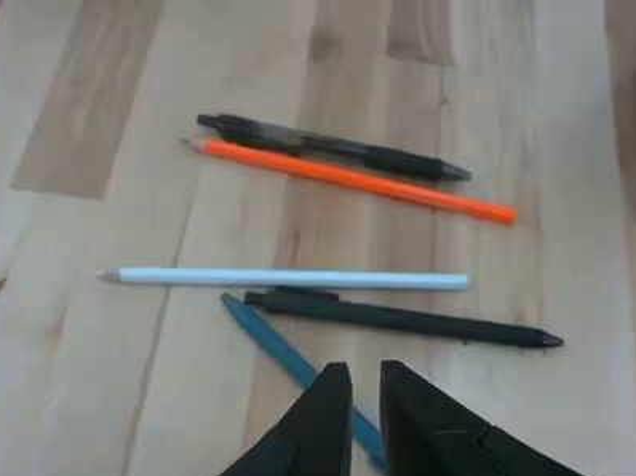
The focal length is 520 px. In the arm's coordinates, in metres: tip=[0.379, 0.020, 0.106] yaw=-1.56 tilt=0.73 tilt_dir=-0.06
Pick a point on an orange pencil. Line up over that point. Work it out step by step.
Orange pencil: at (353, 178)
Going straight down, the gripper lands at: (320, 435)
Gap right in the picture ≈ 0.016 m
Gap up in the picture ≈ 0.126 m
Picture right, in the arm's axes = (cos(yaw), sin(yaw)) = (cos(-1.56), sin(-1.56)) = (0.011, -1.000)
Picture up, in the arm's axes = (-sin(yaw), cos(yaw)) = (1.000, 0.011)
Move = gap right * picture right + gap up * picture up = 0.016 * (0.011, -1.000) + 0.126 * (1.000, 0.011) = (0.126, -0.015) m
New position = tip + move = (0.379, 0.020) + (0.126, -0.015) = (0.505, 0.005) m
Length of the move = sqrt(0.126^2 + (-0.015)^2) = 0.127 m
Lined up before the move (within 0.02 m)? 0.127 >= 0.02, so no
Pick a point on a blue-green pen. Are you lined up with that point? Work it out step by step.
Blue-green pen: at (280, 360)
Going straight down, the gripper lands at: (320, 435)
Gap right in the picture ≈ -0.018 m
Gap up in the picture ≈ 0.031 m
Picture right, in the arm's axes = (cos(yaw), sin(yaw)) = (cos(-1.56), sin(-1.56)) = (0.011, -1.000)
Picture up, in the arm's axes = (-sin(yaw), cos(yaw)) = (1.000, 0.011)
Move = gap right * picture right + gap up * picture up = -0.018 * (0.011, -1.000) + 0.031 * (1.000, 0.011) = (0.031, 0.018) m
New position = tip + move = (0.379, 0.020) + (0.031, 0.018) = (0.410, 0.038) m
Length of the move = sqrt(0.031^2 + 0.018^2) = 0.036 m
Lined up (within 0.02 m)? 0.036 >= 0.02, so no
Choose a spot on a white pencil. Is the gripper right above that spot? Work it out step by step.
White pencil: at (290, 278)
Going straight down, the gripper lands at: (320, 435)
Gap right in the picture ≈ -0.014 m
Gap up in the picture ≈ 0.070 m
Picture right, in the arm's axes = (cos(yaw), sin(yaw)) = (cos(-1.56), sin(-1.56)) = (0.011, -1.000)
Picture up, in the arm's axes = (-sin(yaw), cos(yaw)) = (1.000, 0.011)
Move = gap right * picture right + gap up * picture up = -0.014 * (0.011, -1.000) + 0.070 * (1.000, 0.011) = (0.070, 0.015) m
New position = tip + move = (0.379, 0.020) + (0.070, 0.015) = (0.449, 0.035) m
Length of the move = sqrt(0.070^2 + 0.015^2) = 0.072 m
Lined up (within 0.02 m)? 0.072 >= 0.02, so no
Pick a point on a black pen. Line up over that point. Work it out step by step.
Black pen: at (331, 149)
Going straight down, the gripper lands at: (320, 435)
Gap right in the picture ≈ 0.006 m
Gap up in the picture ≈ 0.143 m
Picture right, in the arm's axes = (cos(yaw), sin(yaw)) = (cos(-1.56), sin(-1.56)) = (0.011, -1.000)
Picture up, in the arm's axes = (-sin(yaw), cos(yaw)) = (1.000, 0.011)
Move = gap right * picture right + gap up * picture up = 0.006 * (0.011, -1.000) + 0.143 * (1.000, 0.011) = (0.143, -0.004) m
New position = tip + move = (0.379, 0.020) + (0.143, -0.004) = (0.522, 0.016) m
Length of the move = sqrt(0.143^2 + (-0.004)^2) = 0.143 m
Lined up before the move (within 0.02 m)? 0.143 >= 0.02, so no
